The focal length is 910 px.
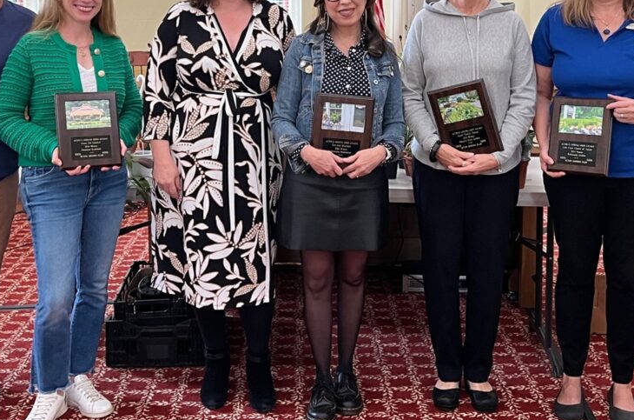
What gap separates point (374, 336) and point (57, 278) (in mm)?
1621

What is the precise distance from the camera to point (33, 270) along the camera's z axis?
5.24m

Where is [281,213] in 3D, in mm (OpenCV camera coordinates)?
(-117, 11, 3025)

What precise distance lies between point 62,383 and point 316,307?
90 centimetres

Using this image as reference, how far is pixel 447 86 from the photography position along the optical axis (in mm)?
2943

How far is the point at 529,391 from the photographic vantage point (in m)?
3.40

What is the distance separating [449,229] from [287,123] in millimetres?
651

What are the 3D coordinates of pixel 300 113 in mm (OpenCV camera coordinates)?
(-52, -312, 2927)

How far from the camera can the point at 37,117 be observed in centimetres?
284

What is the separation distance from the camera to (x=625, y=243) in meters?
2.95

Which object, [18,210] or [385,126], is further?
[18,210]

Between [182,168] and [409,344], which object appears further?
[409,344]

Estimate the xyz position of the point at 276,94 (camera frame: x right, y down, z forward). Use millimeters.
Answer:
(-133, -379, 2967)

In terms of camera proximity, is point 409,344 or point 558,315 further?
point 409,344

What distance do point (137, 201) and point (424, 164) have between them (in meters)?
1.47

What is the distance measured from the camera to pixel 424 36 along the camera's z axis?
2993mm

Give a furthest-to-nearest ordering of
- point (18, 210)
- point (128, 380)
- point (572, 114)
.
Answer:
1. point (18, 210)
2. point (128, 380)
3. point (572, 114)

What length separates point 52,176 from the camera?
2828 mm

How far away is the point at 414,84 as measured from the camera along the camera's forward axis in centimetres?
305

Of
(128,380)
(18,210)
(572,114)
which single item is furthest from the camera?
(18,210)

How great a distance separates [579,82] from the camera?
2.91 m

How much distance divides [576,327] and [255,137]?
125 cm

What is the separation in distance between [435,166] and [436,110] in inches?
7.4
